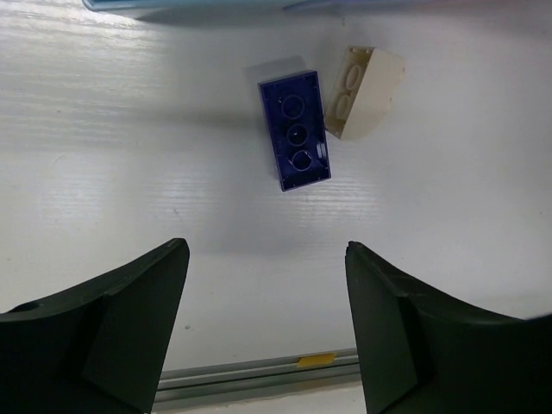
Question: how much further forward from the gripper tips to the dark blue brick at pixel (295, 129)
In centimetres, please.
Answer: 7.5 centimetres

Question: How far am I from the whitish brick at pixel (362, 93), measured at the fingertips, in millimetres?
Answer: 93 millimetres

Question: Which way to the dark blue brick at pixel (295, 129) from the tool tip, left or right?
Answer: right

